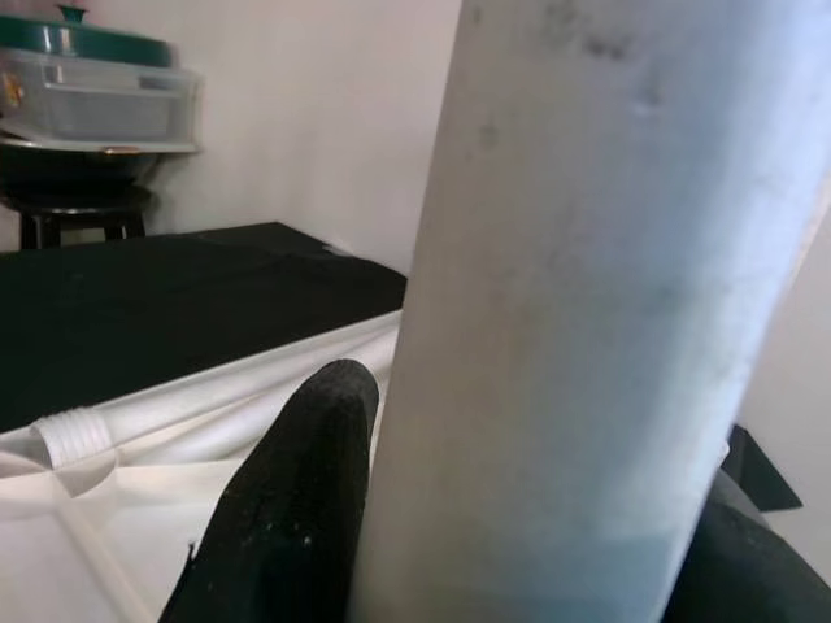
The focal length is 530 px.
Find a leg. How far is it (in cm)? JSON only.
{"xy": [584, 313], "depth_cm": 5.4}
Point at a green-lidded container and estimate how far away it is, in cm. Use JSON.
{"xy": [91, 91], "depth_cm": 85.6}
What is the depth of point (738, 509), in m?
0.069
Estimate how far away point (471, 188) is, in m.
0.055
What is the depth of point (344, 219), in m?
0.891
